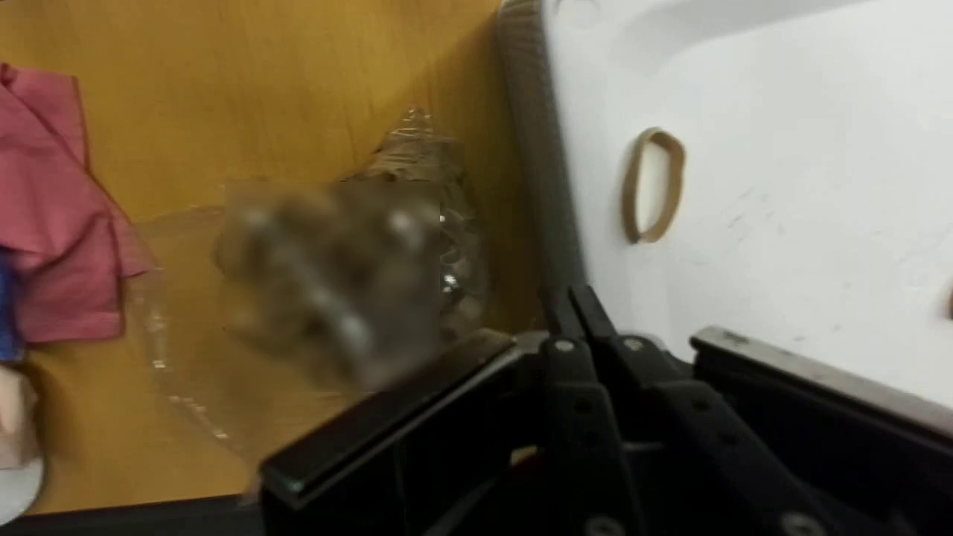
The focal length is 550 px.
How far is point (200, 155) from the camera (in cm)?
42.0
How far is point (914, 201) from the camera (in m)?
0.267
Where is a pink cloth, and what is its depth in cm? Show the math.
Location: (68, 237)
Edges: (35, 70), (91, 338)
Span in pixels = √((91 − 35)² + (338 − 70)²) = 274 px
True span ≈ 21.1 cm
Depth = focal length × true span ÷ span in pixels = 550 × 21.1 ÷ 274 = 42.4 cm
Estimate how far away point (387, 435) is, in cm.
9.4
